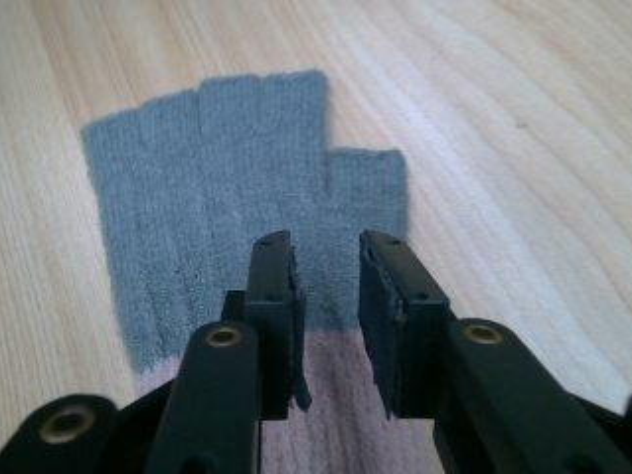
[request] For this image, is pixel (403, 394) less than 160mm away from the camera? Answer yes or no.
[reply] yes
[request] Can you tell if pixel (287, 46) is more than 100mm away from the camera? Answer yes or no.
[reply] yes
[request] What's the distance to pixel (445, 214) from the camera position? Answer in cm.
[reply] 14.9cm
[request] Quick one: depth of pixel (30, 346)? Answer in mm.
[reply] 142mm
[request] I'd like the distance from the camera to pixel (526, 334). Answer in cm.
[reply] 13.7cm
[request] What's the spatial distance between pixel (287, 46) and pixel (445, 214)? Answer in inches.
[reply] 3.5in
